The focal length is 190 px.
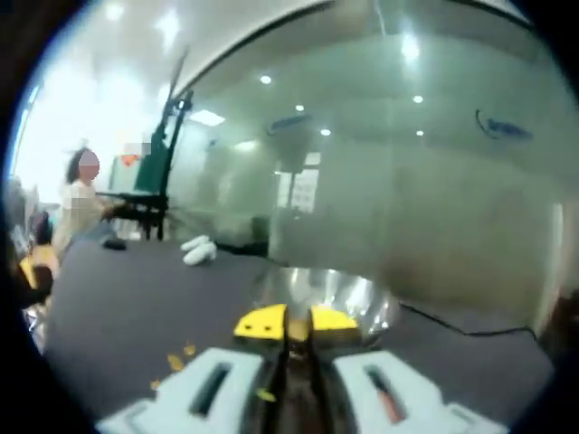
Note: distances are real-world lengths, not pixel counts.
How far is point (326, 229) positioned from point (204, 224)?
81.8 cm

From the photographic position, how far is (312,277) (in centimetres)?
31.8

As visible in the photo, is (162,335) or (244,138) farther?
(244,138)

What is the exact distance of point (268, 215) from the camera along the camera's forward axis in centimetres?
76.3

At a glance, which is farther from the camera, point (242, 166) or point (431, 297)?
point (242, 166)

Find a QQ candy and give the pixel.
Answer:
(298, 330)

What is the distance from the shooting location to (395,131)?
47.5 centimetres

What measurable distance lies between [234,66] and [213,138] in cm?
66.8

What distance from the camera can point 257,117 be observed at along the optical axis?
2.725 ft

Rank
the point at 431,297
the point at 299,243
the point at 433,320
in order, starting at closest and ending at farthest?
the point at 433,320, the point at 431,297, the point at 299,243

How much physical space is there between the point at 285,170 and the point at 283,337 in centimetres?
68.7

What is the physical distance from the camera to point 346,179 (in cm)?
57.0

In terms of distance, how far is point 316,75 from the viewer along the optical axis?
637 mm

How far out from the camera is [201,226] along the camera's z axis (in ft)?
3.64

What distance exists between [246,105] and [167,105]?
1.726ft

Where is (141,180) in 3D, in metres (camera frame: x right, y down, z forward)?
(-0.663, -0.164, 0.585)

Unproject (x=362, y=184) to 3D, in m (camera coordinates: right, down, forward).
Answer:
(0.189, -0.103, 0.541)

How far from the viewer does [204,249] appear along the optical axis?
1.694 feet
